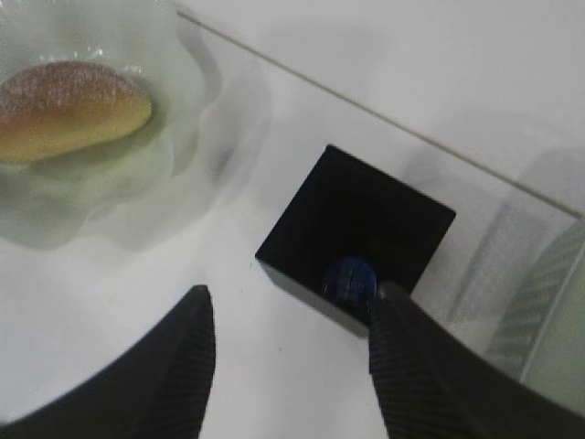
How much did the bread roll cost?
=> I can't tell the bread roll's price from the photo.
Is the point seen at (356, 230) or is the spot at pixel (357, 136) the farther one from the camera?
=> the spot at pixel (357, 136)
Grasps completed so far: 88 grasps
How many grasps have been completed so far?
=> So far, 88 grasps have been completed.
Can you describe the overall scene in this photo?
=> A white surface is seen from above, with a black box-like object near the middle that has a small dark blue round thing at it. At the upper left, a brown bread roll sits in a pale, wavy-edged dish, and a pale object is partly visible at the right edge. Two dark gripper fingers reach in from the bottom.
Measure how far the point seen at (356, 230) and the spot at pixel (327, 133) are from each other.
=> ~14.6 cm
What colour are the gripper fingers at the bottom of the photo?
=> The gripper fingers are black.
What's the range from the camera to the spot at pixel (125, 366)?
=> ~8.0 cm
